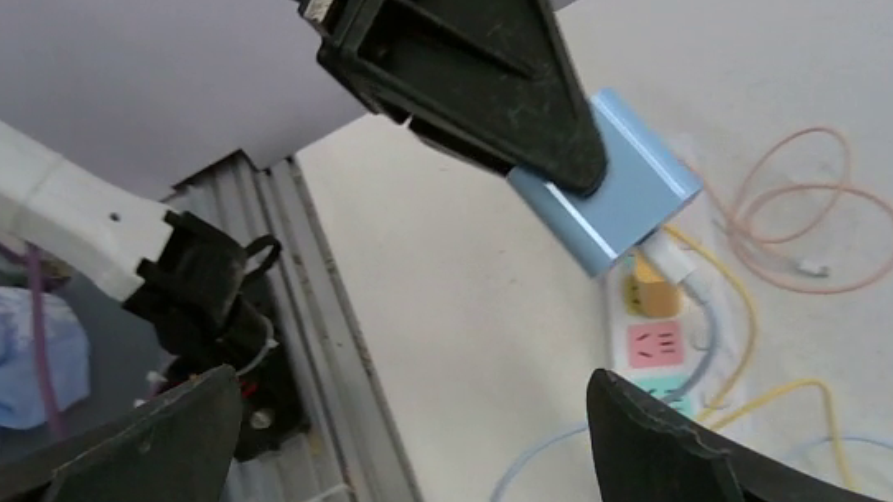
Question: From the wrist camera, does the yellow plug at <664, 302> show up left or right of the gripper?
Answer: right

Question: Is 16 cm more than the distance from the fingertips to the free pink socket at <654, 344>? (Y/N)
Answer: N

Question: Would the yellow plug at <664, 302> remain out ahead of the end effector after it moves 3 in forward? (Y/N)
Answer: Y

